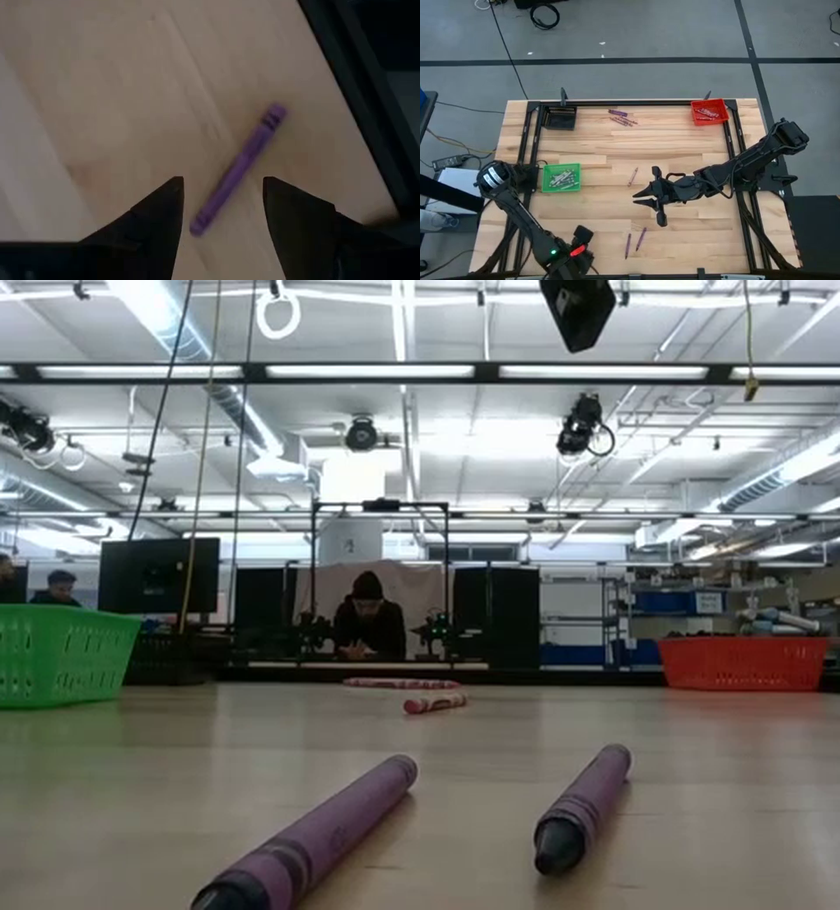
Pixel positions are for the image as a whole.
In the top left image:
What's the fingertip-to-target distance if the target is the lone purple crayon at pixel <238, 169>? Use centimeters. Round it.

3 centimeters

